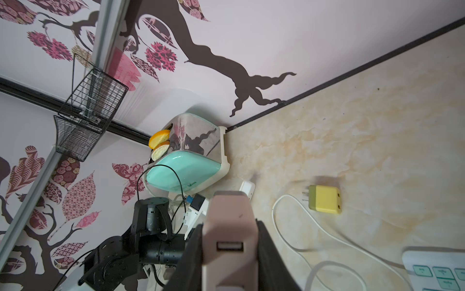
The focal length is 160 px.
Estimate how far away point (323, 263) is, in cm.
27.5
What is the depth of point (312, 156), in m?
0.356
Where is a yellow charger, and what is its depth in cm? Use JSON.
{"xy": [323, 195], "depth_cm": 28.9}
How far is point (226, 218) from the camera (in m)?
0.080
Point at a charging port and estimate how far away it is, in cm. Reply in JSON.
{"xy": [223, 246], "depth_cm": 7.4}
